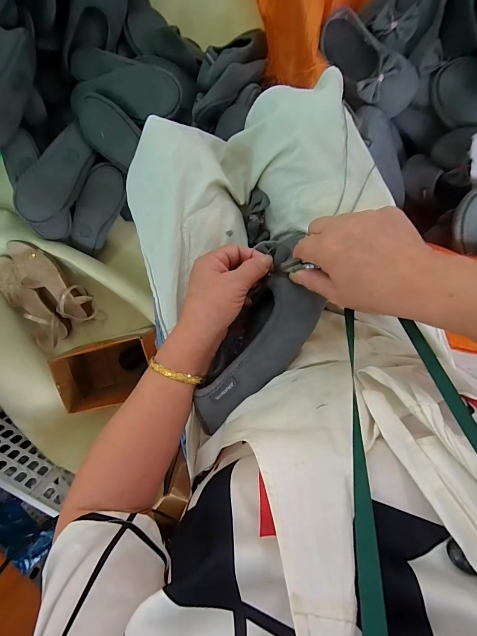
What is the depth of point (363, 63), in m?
0.57
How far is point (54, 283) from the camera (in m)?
0.75
